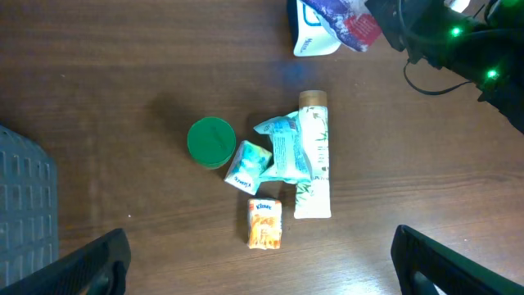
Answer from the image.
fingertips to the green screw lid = 27.9 cm
